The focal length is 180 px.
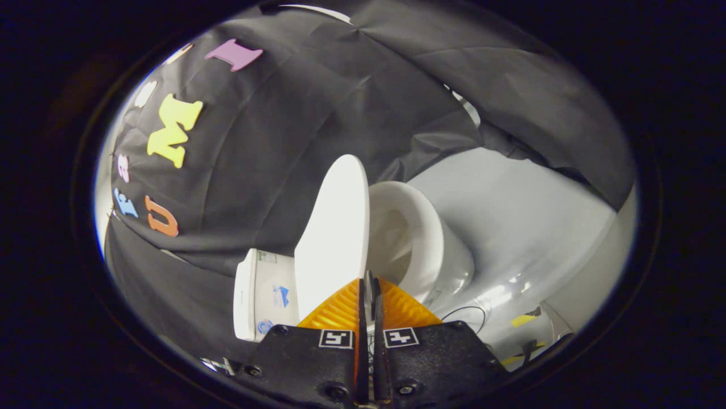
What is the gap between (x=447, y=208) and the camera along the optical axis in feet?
2.355

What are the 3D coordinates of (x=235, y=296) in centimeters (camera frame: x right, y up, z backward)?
(-48.3, -37.3, -44.3)

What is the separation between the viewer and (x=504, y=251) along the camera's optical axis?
1.482ft

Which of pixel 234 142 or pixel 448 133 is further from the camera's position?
pixel 448 133

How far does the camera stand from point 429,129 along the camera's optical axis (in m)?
0.813

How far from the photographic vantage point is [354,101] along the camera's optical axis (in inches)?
27.39

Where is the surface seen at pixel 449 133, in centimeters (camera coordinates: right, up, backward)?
(41.0, 42.7, -78.6)

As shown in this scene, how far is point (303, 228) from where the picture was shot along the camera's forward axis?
1153 mm

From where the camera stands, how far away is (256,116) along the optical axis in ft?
1.934

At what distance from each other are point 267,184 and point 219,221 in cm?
46.0

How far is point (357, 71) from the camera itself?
1.767 ft

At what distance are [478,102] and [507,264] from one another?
60.6cm

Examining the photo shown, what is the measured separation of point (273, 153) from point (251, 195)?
1.003 ft

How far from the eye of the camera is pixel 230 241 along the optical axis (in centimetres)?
96.9

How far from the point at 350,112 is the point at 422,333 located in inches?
35.19

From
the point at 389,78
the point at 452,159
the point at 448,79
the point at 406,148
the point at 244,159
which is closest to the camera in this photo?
the point at 448,79

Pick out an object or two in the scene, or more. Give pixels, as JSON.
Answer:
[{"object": "glossy white ceramic bowl", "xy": [425, 238]}]

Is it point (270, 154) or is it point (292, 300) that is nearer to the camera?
point (292, 300)
